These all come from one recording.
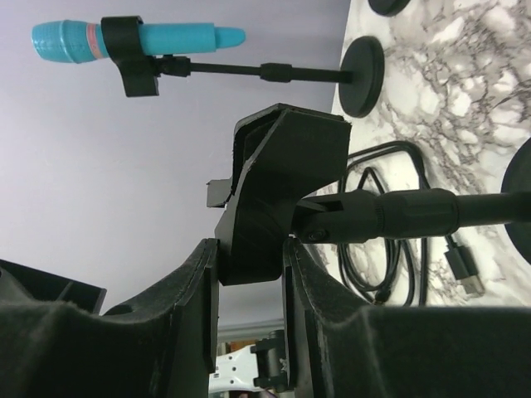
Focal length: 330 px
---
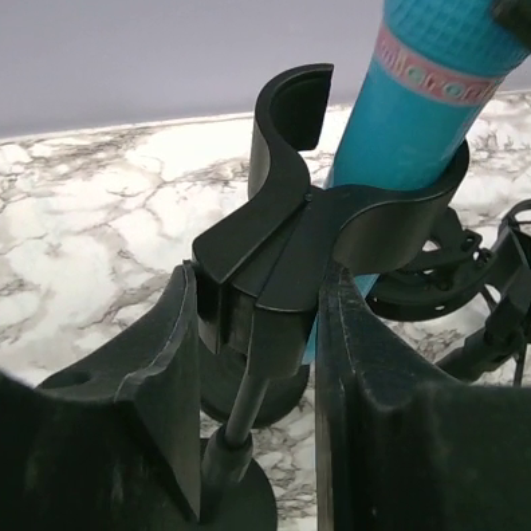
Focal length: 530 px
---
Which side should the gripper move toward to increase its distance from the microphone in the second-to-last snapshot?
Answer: right
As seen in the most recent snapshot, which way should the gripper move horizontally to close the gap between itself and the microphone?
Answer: right
